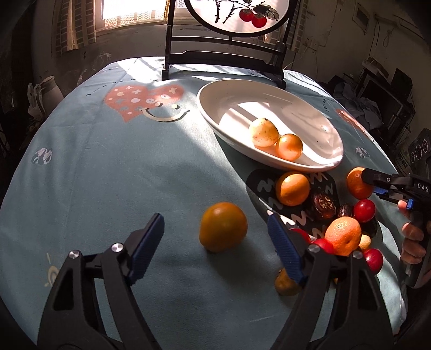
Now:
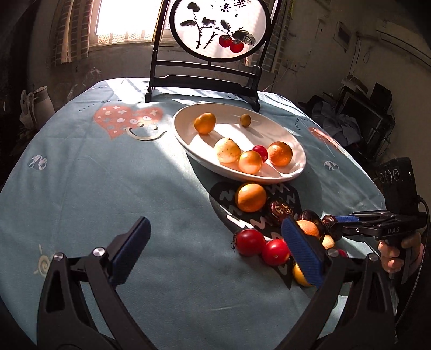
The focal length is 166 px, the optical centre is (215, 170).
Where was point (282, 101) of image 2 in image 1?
[306, 79]
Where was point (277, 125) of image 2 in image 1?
[309, 105]
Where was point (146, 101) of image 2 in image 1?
[163, 79]
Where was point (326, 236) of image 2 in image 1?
[363, 234]
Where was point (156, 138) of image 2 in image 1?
[178, 118]
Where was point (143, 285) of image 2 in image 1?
[172, 299]
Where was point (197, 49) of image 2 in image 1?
[215, 23]
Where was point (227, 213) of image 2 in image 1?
[267, 208]
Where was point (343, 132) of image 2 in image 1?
[365, 116]
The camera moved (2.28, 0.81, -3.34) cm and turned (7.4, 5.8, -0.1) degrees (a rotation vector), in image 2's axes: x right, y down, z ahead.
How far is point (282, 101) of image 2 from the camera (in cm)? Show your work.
Match in image 1: (306, 79)
Lens distortion: too large to triangulate
Estimated depth ≈ 67.2 cm
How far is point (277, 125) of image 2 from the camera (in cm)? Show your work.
Match in image 1: (309, 105)
Lens distortion: too large to triangulate
Estimated depth ≈ 36.6 cm
